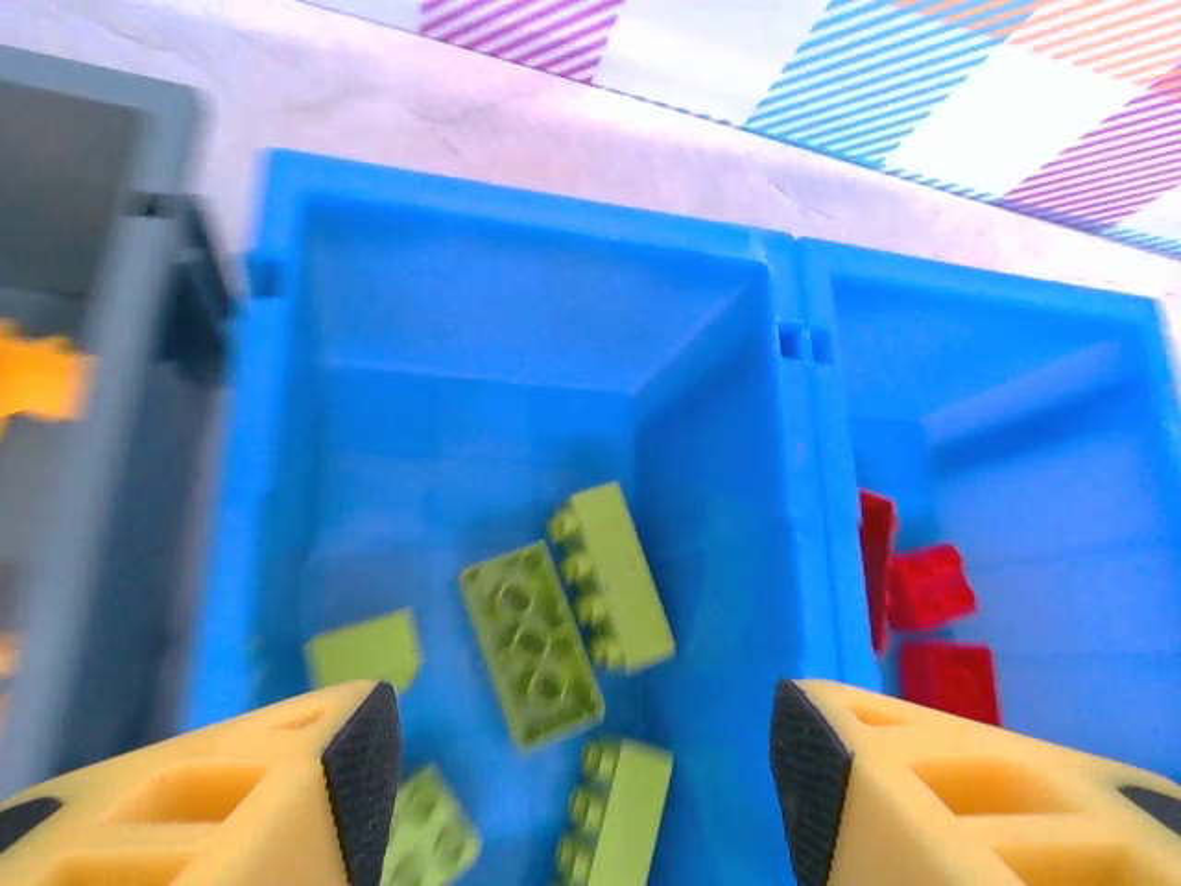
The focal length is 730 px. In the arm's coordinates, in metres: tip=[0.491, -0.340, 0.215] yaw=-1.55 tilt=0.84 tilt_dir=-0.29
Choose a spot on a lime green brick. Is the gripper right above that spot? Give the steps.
Lime green brick: at (617, 807)
Going straight down, the gripper lands at: (416, 705)
Gap right in the picture ≈ 0.061 m
Gap up in the picture ≈ -0.032 m
Picture right, in the arm's axes = (cos(yaw), sin(yaw)) = (cos(-1.55), sin(-1.55)) = (0.021, -1.000)
Picture up, in the arm's axes = (-sin(yaw), cos(yaw)) = (1.000, 0.021)
Move = gap right * picture right + gap up * picture up = 0.061 * (0.021, -1.000) + (-0.032) * (1.000, 0.021) = (-0.031, -0.062) m
New position = tip + move = (0.491, -0.340) + (-0.031, -0.062) = (0.460, -0.402) m
Length of the move = sqrt((-0.031)^2 + (-0.062)^2) = 0.069 m
Lined up (within 0.02 m)? 0.069 >= 0.02, so no
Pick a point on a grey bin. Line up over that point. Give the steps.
Grey bin: at (104, 165)
Going straight down, the gripper lands at: (416, 705)
Gap right in the picture ≈ -0.100 m
Gap up in the picture ≈ 0.134 m
Picture right, in the arm's axes = (cos(yaw), sin(yaw)) = (cos(-1.55), sin(-1.55)) = (0.021, -1.000)
Picture up, in the arm's axes = (-sin(yaw), cos(yaw)) = (1.000, 0.021)
Move = gap right * picture right + gap up * picture up = -0.100 * (0.021, -1.000) + 0.134 * (1.000, 0.021) = (0.132, 0.103) m
New position = tip + move = (0.491, -0.340) + (0.132, 0.103) = (0.623, -0.237) m
Length of the move = sqrt(0.132^2 + 0.103^2) = 0.167 m
Lined up before moving (within 0.02 m)? 0.167 >= 0.02, so no
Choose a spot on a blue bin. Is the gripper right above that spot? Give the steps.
Blue bin: at (465, 351)
Going straight down, the gripper lands at: (416, 705)
Gap right in the picture ≈ 0.006 m
Gap up in the picture ≈ 0.123 m
Picture right, in the arm's axes = (cos(yaw), sin(yaw)) = (cos(-1.55), sin(-1.55)) = (0.021, -1.000)
Picture up, in the arm's axes = (-sin(yaw), cos(yaw)) = (1.000, 0.021)
Move = gap right * picture right + gap up * picture up = 0.006 * (0.021, -1.000) + 0.123 * (1.000, 0.021) = (0.123, -0.003) m
New position = tip + move = (0.491, -0.340) + (0.123, -0.003) = (0.614, -0.343) m
Length of the move = sqrt(0.123^2 + (-0.003)^2) = 0.123 m
Lined up (within 0.02 m)? 0.123 >= 0.02, so no
